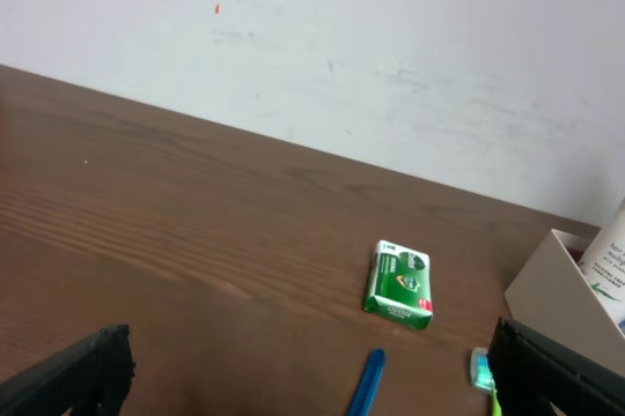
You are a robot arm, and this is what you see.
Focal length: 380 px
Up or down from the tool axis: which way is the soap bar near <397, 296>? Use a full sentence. For pointing at the soap bar near <397, 296>, the required vertical shift in the end effector's frame is down.
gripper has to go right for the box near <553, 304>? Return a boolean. True
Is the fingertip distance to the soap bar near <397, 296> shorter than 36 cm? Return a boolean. True
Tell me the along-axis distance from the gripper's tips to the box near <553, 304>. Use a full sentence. For the fingertips to be even with the box near <553, 304>, the arm must advance 185 mm.
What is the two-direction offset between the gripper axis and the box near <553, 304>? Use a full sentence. To center the box near <553, 304> on the tool axis, the gripper moves 219 mm to the right and 146 mm down.
